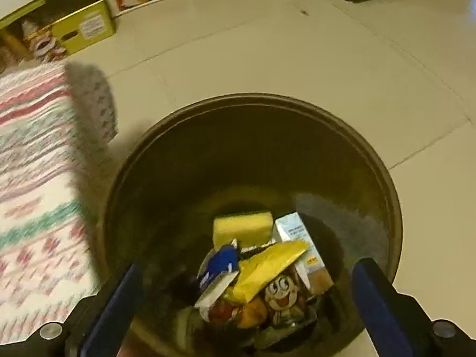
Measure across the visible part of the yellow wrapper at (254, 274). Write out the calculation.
Actual size ≈ 12.3 cm
Endpoints: (226, 298), (297, 239)
Size in pixels = sqrt((297 - 226)^2 + (298 - 239)^2) = 92 px
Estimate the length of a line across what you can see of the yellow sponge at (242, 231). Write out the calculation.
Actual size ≈ 5.2 cm
Endpoints: (241, 213), (244, 247)
Size in pixels = sqrt((244 - 241)^2 + (247 - 213)^2) = 34 px
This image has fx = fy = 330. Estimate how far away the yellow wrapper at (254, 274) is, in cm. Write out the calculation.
Depth = focal length * actual size / size in pixels = 330 * 12.3 / 92 = 44.1 cm
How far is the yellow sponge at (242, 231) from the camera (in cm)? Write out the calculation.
Depth = focal length * actual size / size in pixels = 330 * 5.2 / 34 = 50.5 cm
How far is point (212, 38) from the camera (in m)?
0.843
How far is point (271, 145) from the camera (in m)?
0.355
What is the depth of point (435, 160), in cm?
59.7
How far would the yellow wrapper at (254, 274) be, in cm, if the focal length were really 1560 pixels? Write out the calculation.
Depth = focal length * actual size / size in pixels = 1560 * 12.3 / 92 = 208.6 cm
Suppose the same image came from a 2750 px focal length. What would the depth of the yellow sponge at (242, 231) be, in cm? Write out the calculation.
Depth = focal length * actual size / size in pixels = 2750 * 5.2 / 34 = 420.6 cm
